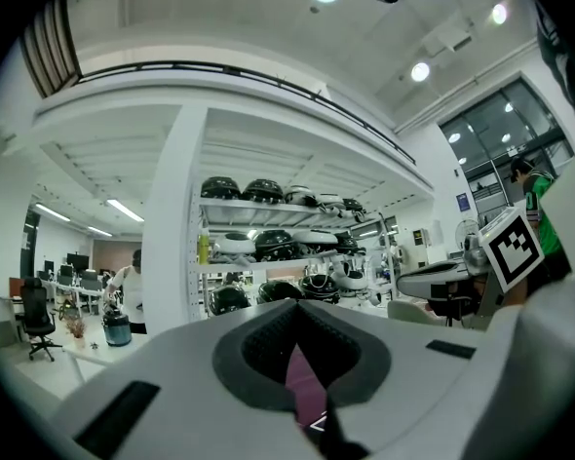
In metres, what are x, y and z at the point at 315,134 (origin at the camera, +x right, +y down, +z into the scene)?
(0.271, -0.962, 1.300)

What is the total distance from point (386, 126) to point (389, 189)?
8.014ft

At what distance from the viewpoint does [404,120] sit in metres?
3.231

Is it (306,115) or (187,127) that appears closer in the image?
(187,127)

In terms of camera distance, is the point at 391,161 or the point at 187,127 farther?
the point at 391,161

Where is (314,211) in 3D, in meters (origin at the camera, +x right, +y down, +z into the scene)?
(0.220, -0.149, 1.191)

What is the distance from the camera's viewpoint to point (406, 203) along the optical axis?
3.669 m

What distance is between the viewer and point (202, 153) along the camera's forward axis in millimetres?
1703

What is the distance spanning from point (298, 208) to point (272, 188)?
255 millimetres

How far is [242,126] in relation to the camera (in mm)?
1142

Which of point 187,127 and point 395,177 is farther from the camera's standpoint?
point 395,177

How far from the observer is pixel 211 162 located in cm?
190.4

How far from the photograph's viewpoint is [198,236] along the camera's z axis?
0.824 meters

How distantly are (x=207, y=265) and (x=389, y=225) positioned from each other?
5182mm

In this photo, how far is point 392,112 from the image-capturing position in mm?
3515

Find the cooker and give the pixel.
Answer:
(117,329)

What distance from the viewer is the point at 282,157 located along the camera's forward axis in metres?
2.001

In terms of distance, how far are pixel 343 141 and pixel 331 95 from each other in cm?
227.2
